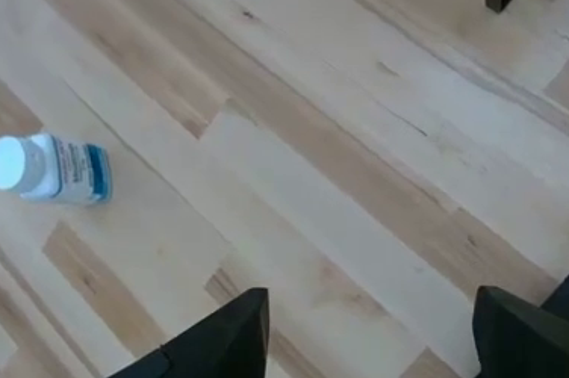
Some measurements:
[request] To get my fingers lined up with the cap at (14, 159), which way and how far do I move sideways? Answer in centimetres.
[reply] Roughly 23.9 centimetres left.
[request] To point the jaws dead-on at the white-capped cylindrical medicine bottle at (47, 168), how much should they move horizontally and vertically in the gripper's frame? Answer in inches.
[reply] You'd move 8.8 inches left and 1.2 inches down.
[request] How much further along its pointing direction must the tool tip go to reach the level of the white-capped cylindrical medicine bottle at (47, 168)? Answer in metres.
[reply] Looks like 0.259 metres.
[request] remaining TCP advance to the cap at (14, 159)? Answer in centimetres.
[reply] It's 24.7 centimetres.
